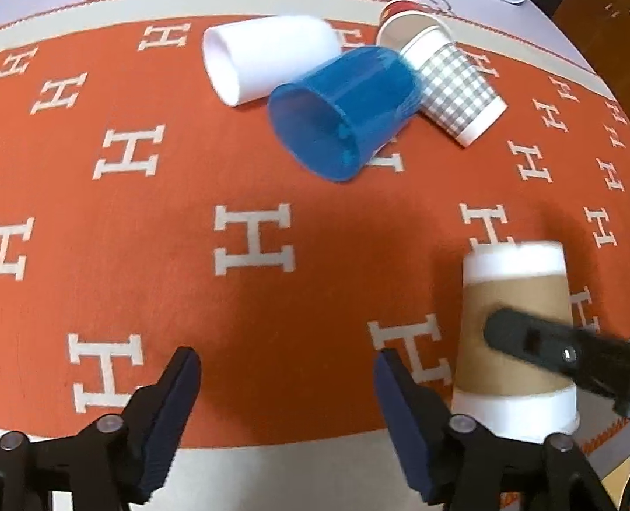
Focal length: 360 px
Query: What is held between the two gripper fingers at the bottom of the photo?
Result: Nothing
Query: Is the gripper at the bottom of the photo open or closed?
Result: The gripper is open, with a wide gap between its two fingers.
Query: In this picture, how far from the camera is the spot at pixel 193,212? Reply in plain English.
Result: Close to 21.6 centimetres.
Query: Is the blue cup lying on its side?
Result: Yes, the blue cup is lying on its side.
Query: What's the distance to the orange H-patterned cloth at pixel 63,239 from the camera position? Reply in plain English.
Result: Approximately 19.1 centimetres.
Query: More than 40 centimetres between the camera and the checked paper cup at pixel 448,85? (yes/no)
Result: no
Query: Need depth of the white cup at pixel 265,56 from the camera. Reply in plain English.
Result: Maybe 21.9 centimetres.
